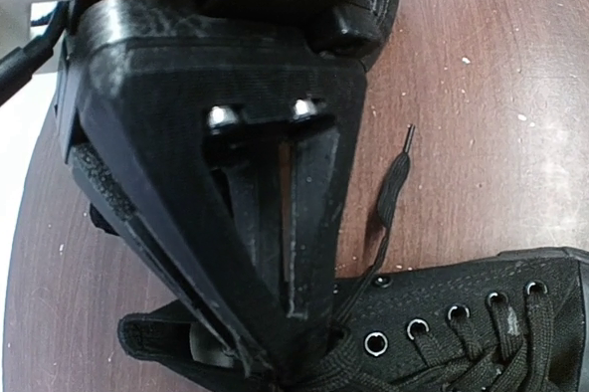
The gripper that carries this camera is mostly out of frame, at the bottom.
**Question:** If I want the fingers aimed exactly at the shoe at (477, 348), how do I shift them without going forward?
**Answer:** 6.8 cm right, 0.0 cm up

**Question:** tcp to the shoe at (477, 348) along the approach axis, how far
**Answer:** 0.8 cm

